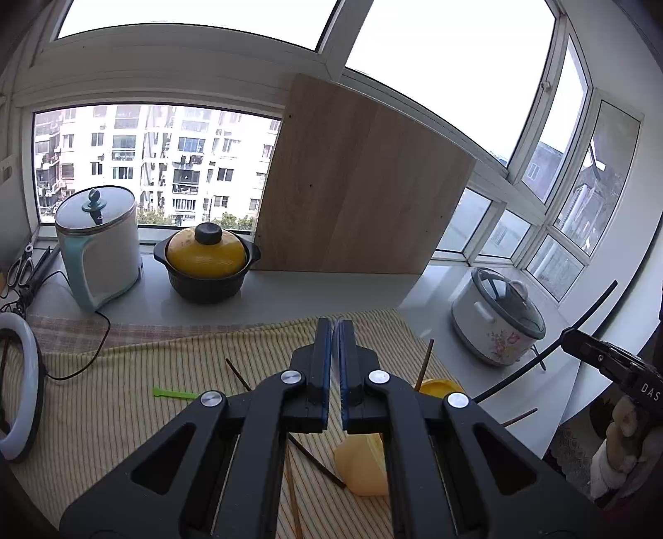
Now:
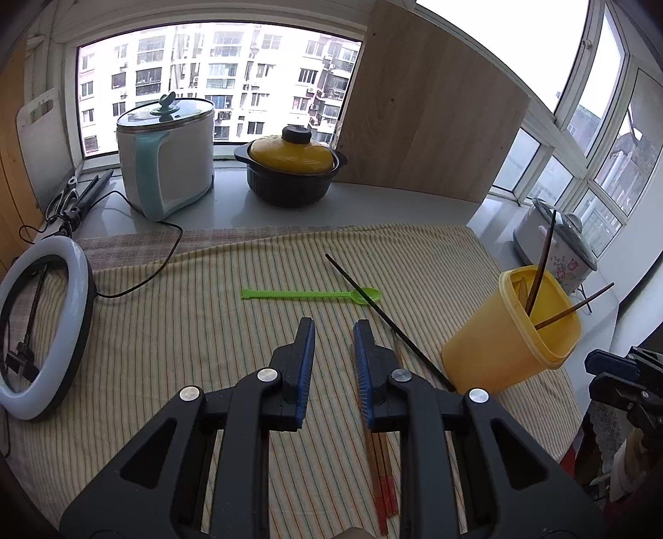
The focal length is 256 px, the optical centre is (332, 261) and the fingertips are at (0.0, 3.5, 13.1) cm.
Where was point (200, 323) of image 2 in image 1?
[122, 412]
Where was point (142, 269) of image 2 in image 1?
[79, 358]
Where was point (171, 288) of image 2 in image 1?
[101, 379]
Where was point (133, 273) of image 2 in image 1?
[72, 360]
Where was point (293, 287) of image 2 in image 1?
[196, 389]
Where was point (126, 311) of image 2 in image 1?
[68, 393]
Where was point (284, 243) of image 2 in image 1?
[193, 344]
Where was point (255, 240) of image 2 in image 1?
[167, 341]
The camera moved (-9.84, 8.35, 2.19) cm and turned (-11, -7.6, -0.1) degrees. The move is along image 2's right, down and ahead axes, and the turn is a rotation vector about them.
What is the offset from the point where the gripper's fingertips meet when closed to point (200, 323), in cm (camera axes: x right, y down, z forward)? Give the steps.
Same point in image 1: (122, 412)
Lens distortion: too large to triangulate
Depth by eye ≈ 24.4 cm
Right of the camera ≈ -14.2 cm
Down from the camera ≈ 6.6 cm
Offset = (right, down, depth) - fingertips = (-14.2, 6.6, 24.4) - (0.0, 3.5, 13.1) = (-14.2, 3.1, 11.3) cm
Between the fingers? no
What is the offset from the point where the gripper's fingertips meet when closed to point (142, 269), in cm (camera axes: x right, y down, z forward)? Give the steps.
Same point in image 1: (79, 358)
Lens distortion: too large to triangulate
Depth by eye ≈ 25.0 cm
Right of the camera ≈ -23.2 cm
Down from the camera ≈ 1.0 cm
Offset = (right, down, depth) - fingertips = (-23.2, 1.0, 25.0) - (0.0, 3.5, 13.1) = (-23.2, -2.5, 11.9) cm
Between the fingers? no
